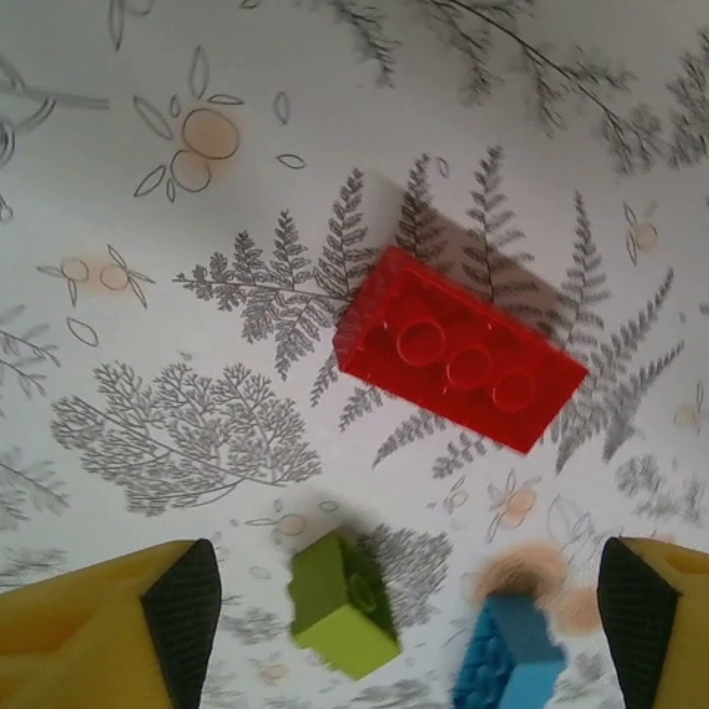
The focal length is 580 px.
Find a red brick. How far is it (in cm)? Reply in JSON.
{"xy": [460, 350], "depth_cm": 15.1}
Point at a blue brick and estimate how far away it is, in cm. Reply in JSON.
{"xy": [508, 662], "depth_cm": 21.0}
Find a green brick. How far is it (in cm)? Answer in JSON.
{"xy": [344, 603], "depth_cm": 16.8}
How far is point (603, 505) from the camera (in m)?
0.22
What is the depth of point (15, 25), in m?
0.12
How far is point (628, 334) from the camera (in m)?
0.19
